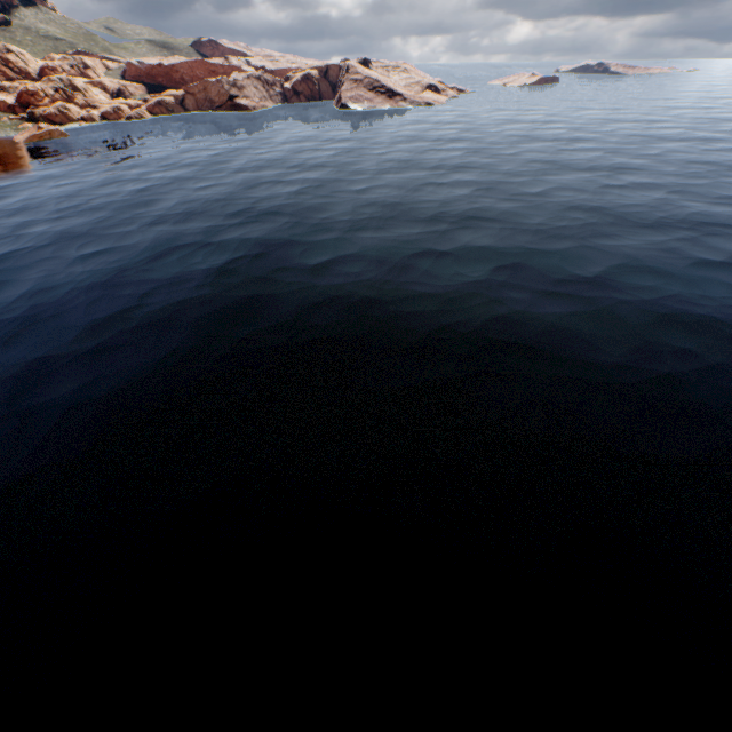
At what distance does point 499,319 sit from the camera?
21812 millimetres

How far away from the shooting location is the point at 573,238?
30.8m

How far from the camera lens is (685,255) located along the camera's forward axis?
2772cm

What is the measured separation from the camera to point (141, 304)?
24.2m

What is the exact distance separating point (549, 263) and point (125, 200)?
149ft

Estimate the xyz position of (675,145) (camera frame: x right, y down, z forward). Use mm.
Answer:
(48024, -34176, 56812)

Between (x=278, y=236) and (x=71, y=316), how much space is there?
16.7 metres

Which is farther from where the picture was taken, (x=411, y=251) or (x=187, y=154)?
(x=187, y=154)

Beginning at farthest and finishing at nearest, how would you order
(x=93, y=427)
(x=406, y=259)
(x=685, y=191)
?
(x=685, y=191)
(x=406, y=259)
(x=93, y=427)

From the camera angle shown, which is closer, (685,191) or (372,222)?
(372,222)

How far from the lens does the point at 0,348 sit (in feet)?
68.8

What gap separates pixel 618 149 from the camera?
5600cm

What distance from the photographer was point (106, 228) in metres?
35.5

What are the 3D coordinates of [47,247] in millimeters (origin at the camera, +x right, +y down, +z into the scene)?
(-27959, -10390, 32125)

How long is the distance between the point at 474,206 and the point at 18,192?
182ft

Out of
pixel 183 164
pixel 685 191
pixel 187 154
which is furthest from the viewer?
pixel 187 154

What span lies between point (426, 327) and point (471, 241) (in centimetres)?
1350

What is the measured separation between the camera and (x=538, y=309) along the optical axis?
22.6 meters

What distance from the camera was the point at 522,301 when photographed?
23.4m

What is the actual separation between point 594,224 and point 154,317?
120ft

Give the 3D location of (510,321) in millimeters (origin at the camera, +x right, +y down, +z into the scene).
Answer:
(8542, -2600, 21609)

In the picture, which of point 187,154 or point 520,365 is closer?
point 520,365

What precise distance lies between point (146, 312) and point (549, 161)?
178 ft
